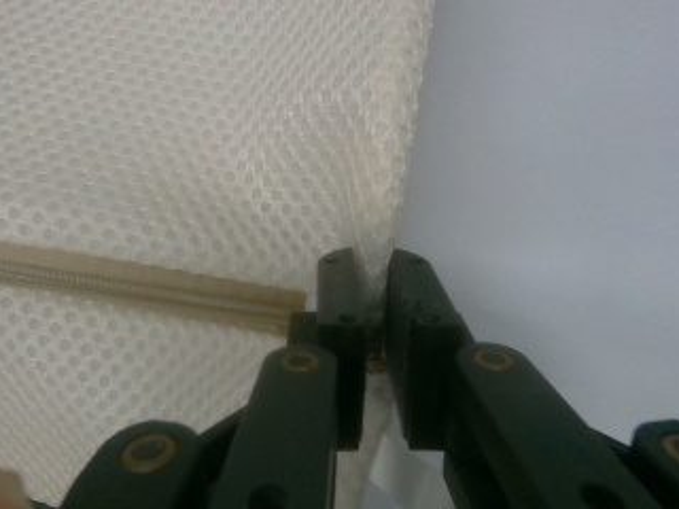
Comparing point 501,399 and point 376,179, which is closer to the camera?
point 501,399

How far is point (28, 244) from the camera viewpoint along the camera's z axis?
0.115 meters

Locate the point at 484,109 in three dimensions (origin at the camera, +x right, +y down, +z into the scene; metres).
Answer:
(0.044, -0.044, 0.142)

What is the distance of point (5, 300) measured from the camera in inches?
4.75

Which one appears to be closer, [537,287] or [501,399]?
[501,399]

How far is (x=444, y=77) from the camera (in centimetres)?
14.1

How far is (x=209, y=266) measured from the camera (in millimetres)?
112

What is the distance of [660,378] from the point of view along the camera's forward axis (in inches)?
5.96

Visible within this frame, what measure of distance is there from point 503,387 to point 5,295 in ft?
0.414

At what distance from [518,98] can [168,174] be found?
0.342 ft

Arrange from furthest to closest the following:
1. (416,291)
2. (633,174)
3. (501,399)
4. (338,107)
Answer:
1. (633,174)
2. (338,107)
3. (416,291)
4. (501,399)

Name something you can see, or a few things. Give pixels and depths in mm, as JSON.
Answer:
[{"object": "zipper", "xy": [90, 276], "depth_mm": 114}, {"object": "bag", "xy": [242, 155], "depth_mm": 114}]

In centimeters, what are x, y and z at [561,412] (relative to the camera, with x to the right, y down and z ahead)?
(2.8, 2.0, 5.8)

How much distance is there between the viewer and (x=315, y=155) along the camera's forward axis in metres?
0.109

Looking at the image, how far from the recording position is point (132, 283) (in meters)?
0.114

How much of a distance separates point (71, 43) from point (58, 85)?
0.044 feet

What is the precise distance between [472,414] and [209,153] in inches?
3.42

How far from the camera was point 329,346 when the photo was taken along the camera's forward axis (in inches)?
3.03
